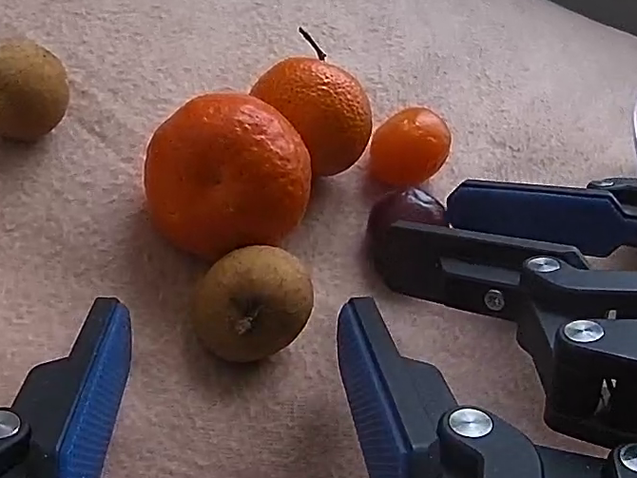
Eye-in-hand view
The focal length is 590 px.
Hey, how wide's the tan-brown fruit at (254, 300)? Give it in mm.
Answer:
28 mm or so.
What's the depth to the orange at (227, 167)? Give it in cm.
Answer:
13.1 cm, roughly.
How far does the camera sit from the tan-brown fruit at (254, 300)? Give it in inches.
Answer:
Estimated at 4.8 in.
